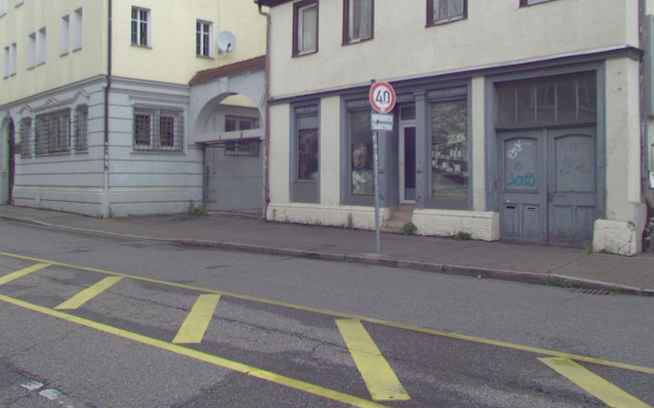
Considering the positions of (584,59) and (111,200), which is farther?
(111,200)

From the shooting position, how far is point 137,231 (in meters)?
15.9

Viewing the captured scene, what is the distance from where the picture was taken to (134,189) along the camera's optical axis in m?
19.4

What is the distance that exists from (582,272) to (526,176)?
11.7ft

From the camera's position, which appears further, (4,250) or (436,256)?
(4,250)

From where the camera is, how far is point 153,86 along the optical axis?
19.6m

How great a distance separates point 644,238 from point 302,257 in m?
6.19

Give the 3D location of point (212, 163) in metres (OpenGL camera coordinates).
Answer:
(-4.25, 1.46, -21.51)

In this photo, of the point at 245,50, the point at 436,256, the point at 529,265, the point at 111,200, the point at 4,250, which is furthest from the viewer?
the point at 245,50

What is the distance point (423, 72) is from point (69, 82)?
13073 mm

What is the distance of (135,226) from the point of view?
16.9 meters

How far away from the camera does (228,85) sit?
19.0 m

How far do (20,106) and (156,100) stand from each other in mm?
8311

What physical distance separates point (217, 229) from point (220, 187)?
20.0 feet

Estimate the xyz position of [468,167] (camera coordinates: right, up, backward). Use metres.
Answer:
(3.15, 0.80, -13.20)

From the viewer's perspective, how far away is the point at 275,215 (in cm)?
1713

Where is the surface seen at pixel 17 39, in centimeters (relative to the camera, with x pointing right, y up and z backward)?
(-1313, 680, -2380)

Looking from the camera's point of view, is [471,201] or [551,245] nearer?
[551,245]

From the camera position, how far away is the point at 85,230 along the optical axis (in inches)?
646

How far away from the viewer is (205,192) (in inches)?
826

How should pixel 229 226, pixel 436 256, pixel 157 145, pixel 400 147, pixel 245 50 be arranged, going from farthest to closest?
pixel 245 50
pixel 157 145
pixel 229 226
pixel 400 147
pixel 436 256

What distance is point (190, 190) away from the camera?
20.7 meters

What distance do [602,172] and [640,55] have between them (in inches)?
86.7
